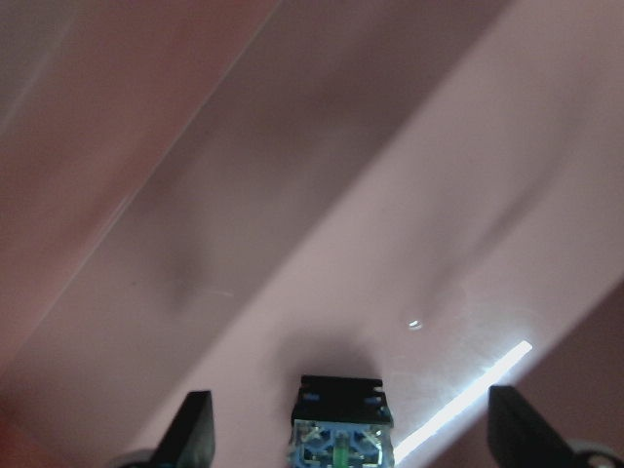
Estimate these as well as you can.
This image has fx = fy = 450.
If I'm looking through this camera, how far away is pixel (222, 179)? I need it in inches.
6.5 in

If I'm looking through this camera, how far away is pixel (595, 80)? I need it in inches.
6.1 in

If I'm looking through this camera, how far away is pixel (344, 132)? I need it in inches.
6.3 in

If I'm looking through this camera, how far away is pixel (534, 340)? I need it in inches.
6.8 in

